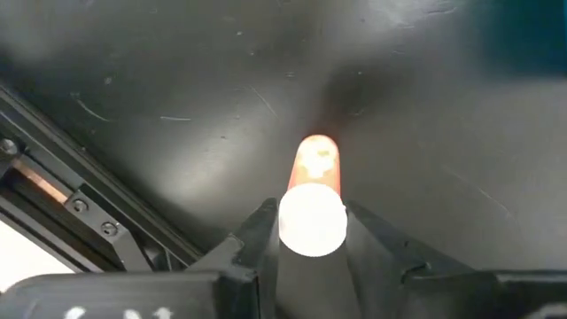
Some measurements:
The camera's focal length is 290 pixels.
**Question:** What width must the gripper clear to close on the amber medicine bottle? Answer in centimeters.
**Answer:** 1.9

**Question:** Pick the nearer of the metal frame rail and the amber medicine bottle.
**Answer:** amber medicine bottle

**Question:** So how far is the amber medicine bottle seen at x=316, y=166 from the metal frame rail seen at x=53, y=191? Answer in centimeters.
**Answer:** 16.9

